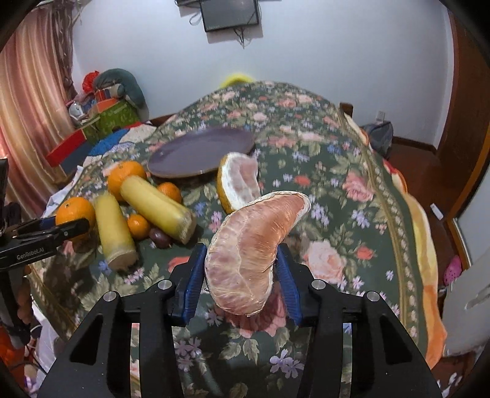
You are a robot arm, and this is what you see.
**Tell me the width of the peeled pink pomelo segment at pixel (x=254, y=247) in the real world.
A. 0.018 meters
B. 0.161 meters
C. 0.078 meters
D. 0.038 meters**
D.

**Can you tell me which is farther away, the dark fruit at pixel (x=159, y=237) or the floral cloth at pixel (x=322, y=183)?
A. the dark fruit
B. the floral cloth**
B.

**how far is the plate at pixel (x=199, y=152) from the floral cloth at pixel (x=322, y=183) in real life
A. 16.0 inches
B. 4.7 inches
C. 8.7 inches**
C.

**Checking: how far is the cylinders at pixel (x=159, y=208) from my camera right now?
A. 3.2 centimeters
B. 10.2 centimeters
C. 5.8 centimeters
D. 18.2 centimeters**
D.

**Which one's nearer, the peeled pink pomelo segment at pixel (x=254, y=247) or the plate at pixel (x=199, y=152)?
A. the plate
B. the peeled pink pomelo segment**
B.

